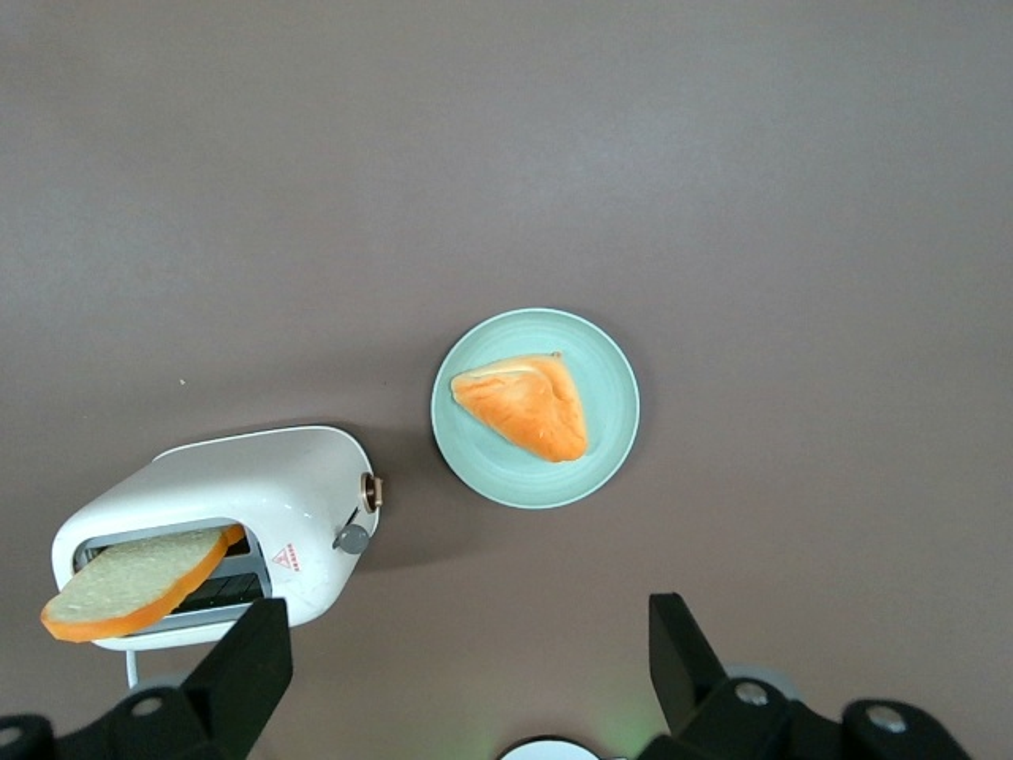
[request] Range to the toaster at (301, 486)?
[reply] ~18.9in
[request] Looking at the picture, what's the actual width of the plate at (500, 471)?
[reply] ~7.9in
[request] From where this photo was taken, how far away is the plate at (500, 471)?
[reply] ~24.3in
